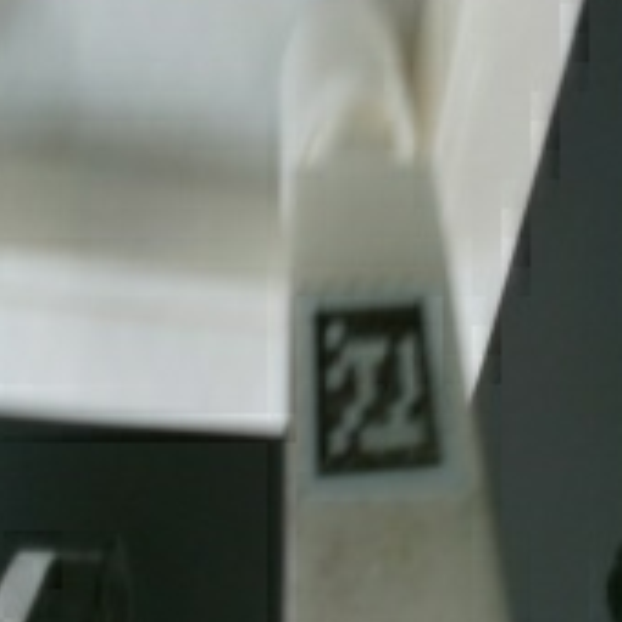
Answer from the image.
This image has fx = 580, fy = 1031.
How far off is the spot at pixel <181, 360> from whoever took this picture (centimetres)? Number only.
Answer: 15.5
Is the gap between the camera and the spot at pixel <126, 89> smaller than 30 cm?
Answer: Yes
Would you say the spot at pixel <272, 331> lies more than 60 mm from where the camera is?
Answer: Yes
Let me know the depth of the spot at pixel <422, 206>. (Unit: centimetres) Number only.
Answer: 11.3
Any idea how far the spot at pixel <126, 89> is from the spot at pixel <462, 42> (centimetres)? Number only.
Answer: 8.6
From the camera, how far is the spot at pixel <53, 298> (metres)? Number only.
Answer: 0.144
